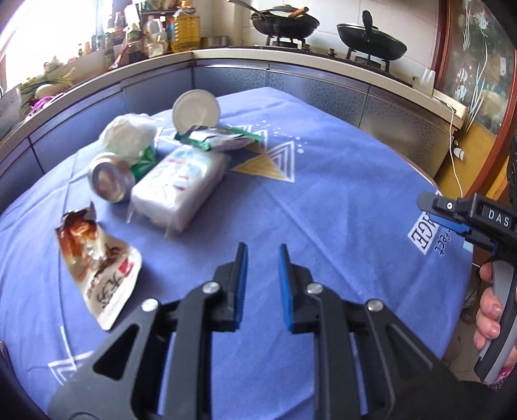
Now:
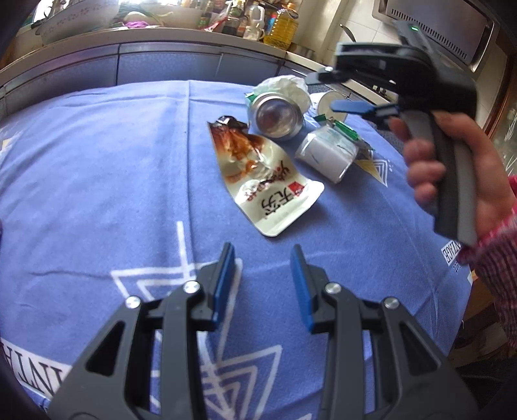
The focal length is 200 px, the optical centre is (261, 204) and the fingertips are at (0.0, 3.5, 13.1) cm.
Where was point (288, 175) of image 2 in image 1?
[120, 253]
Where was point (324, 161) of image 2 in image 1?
[156, 214]
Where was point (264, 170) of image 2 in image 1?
[93, 262]
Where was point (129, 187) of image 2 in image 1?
[39, 304]
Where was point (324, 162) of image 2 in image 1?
[156, 215]
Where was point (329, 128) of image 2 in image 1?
[182, 148]
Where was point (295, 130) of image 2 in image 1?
[128, 186]
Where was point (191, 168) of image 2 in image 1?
[61, 274]
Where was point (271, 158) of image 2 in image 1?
[99, 243]
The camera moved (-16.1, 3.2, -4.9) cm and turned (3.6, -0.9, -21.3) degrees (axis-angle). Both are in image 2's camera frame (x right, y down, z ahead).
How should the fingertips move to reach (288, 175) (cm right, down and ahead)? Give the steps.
In image 1: (120, 253)
Lens distortion: too large to triangulate
Depth ≈ 19.0 cm
Right of the camera = (x − centre x) × depth / focal length = (288 − 261) × 19.0 / 200 = 2.6 cm
Down from the camera = (y − centre y) × depth / focal length = (175 − 204) × 19.0 / 200 = -2.8 cm
Offset = (right, down, depth) − fingertips = (2.6, -2.8, 19.0) − (0.0, 3.5, 13.1) = (2.6, -6.3, 5.9) cm
Between the fingers? no
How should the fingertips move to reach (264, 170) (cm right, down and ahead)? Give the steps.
In image 1: (93, 262)
Lens distortion: too large to triangulate
Depth ≈ 17.6 cm
Right of the camera = (x − centre x) × depth / focal length = (264 − 261) × 17.6 / 200 = 0.3 cm
Down from the camera = (y − centre y) × depth / focal length = (170 − 204) × 17.6 / 200 = -3.0 cm
Offset = (right, down, depth) − fingertips = (0.3, -3.0, 17.6) − (0.0, 3.5, 13.1) = (0.3, -6.5, 4.5) cm
Between the fingers? no
